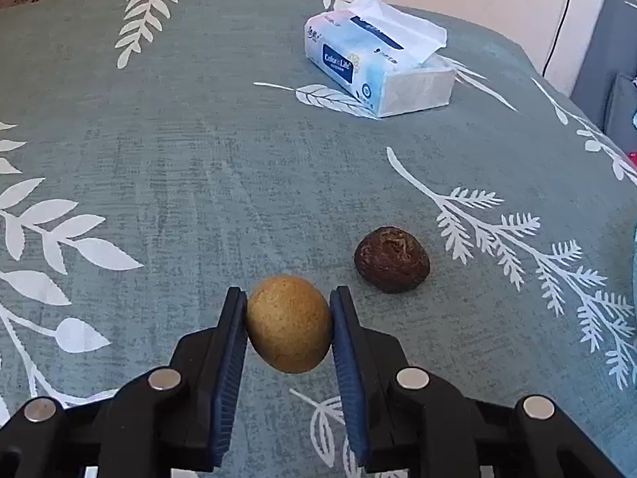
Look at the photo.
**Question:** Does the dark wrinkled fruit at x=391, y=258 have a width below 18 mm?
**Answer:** No.

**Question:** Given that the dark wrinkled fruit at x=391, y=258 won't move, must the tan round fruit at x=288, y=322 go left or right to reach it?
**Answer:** Right.

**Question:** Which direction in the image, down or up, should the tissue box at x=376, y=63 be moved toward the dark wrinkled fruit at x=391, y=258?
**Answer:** Down.

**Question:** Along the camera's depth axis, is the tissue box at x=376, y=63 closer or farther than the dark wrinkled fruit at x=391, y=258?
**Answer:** Farther.

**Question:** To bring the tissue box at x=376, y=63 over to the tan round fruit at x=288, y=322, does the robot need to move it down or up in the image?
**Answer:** Down.

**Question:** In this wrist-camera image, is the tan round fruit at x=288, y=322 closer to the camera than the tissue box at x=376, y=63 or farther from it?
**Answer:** Closer.

